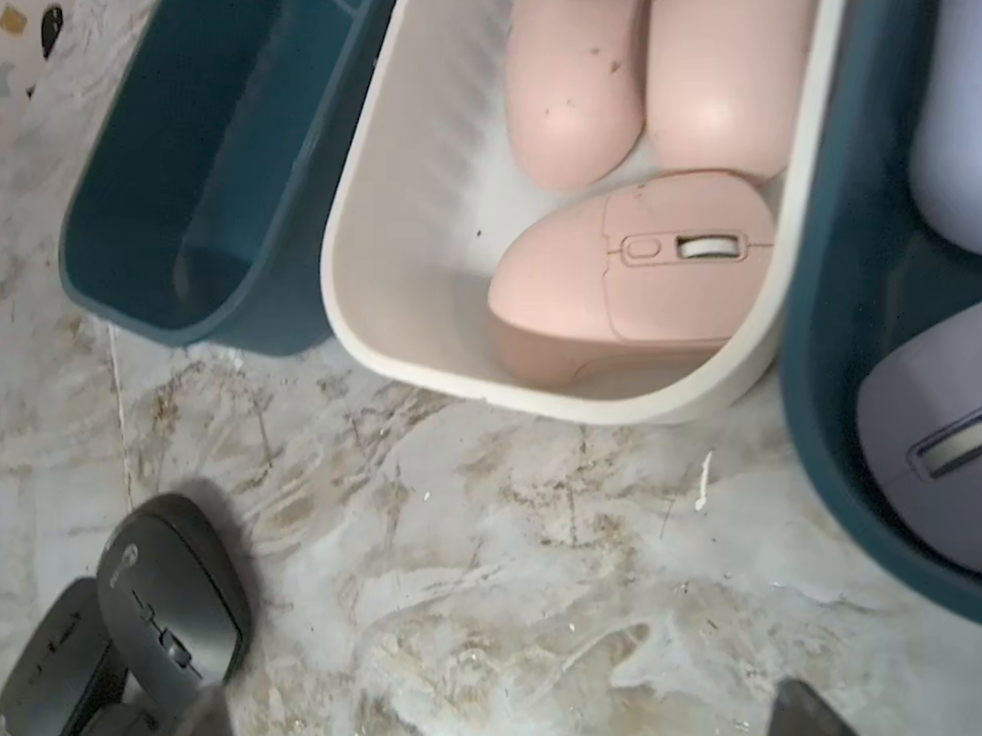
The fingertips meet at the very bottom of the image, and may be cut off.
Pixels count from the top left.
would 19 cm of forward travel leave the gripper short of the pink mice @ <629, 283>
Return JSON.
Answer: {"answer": false}
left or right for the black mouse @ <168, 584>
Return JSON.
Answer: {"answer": "left"}
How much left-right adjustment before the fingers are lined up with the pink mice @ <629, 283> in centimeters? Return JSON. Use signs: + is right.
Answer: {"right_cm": 3.9}
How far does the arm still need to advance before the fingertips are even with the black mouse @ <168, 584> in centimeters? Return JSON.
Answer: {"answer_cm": 15.7}
